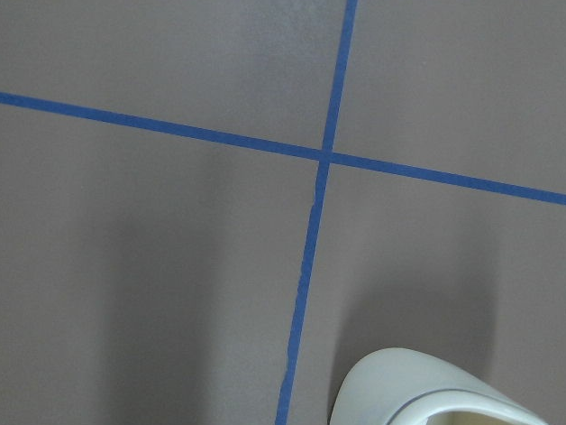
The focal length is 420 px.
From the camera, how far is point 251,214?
377 millimetres

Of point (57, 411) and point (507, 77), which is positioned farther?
point (507, 77)

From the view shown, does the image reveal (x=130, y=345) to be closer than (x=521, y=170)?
Yes

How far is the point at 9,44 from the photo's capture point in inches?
14.62

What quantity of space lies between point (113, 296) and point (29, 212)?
104 millimetres

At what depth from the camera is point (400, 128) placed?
38.8 centimetres

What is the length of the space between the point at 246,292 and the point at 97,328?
0.133 meters

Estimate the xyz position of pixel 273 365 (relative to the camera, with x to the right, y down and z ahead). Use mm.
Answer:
(-8, 137, 373)

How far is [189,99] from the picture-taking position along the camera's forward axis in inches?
14.89

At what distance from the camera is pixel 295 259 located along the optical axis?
37.8 centimetres

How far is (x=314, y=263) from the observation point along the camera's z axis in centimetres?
37.8

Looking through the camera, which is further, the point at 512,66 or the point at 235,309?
the point at 512,66

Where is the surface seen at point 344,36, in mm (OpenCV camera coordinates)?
(58, -164, 388)

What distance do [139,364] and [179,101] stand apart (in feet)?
0.777

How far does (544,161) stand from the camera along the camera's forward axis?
395 mm

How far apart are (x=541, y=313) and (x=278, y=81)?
0.327 meters

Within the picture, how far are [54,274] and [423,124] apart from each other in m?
0.359

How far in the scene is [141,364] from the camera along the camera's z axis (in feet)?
1.201

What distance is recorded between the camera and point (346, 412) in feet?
1.041

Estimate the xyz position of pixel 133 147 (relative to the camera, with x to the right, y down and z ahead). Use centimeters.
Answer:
(-13.4, -5.8, 37.4)
